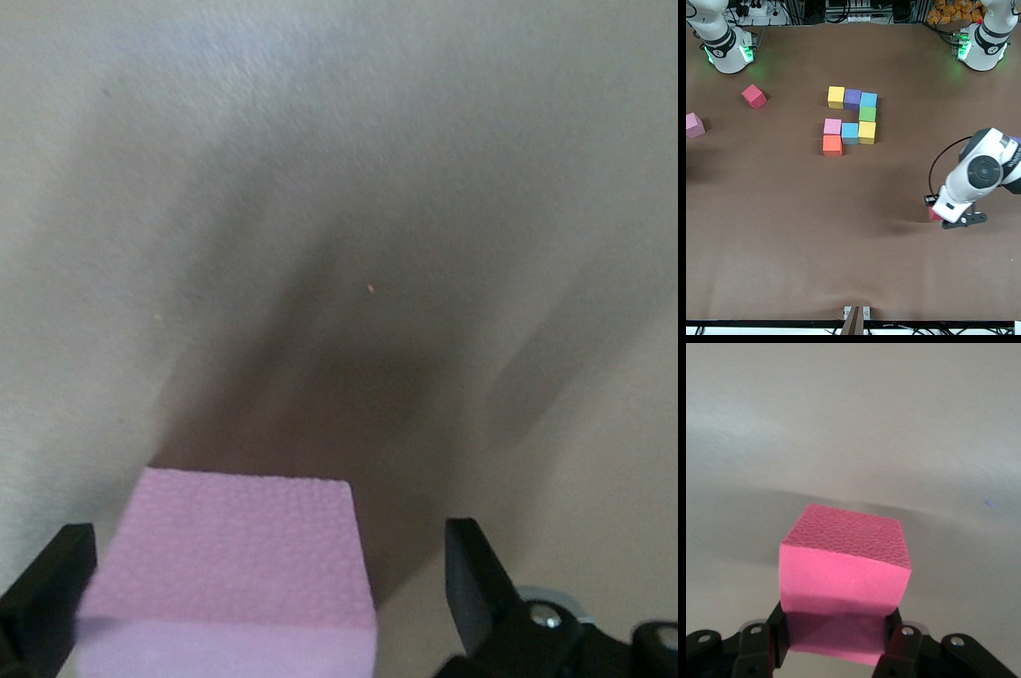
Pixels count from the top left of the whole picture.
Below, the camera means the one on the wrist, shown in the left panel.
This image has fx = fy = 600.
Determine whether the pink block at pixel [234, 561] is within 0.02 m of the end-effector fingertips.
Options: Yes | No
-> No
